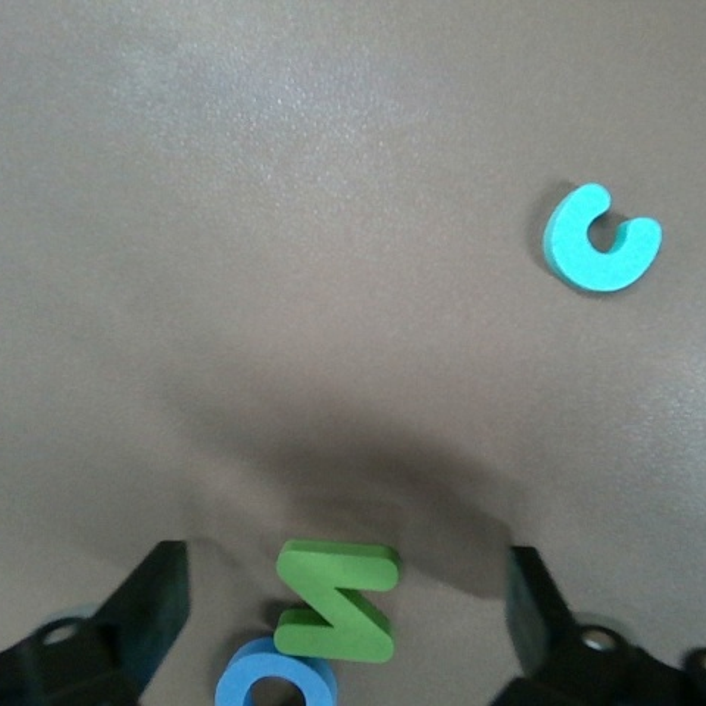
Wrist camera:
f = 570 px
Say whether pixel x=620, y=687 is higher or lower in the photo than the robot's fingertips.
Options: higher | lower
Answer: lower
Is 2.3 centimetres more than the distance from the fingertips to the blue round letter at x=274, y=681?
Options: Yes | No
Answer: No
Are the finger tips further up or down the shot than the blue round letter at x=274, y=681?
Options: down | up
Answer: up
